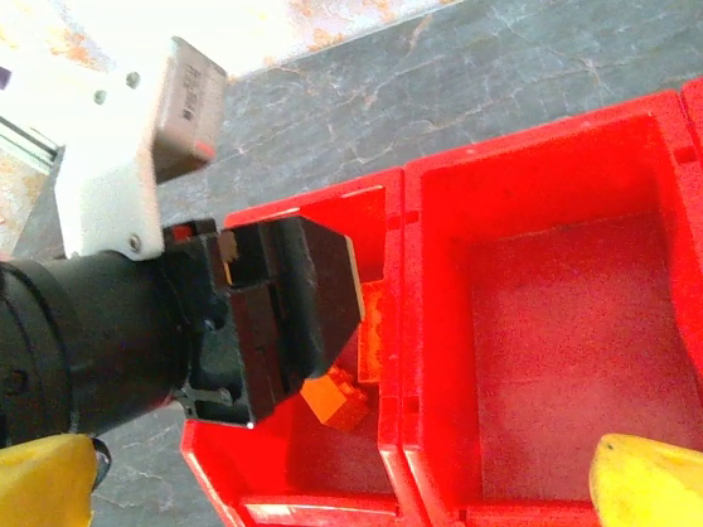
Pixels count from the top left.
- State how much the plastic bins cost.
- Can't tell from the photo
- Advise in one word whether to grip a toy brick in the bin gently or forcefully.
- Gently
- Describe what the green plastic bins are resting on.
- The bins are red, not green, and they rest on a dark grey marbled surface.
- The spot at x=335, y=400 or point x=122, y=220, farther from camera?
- the spot at x=335, y=400
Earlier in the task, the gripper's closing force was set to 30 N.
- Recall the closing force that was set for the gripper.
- 30 N
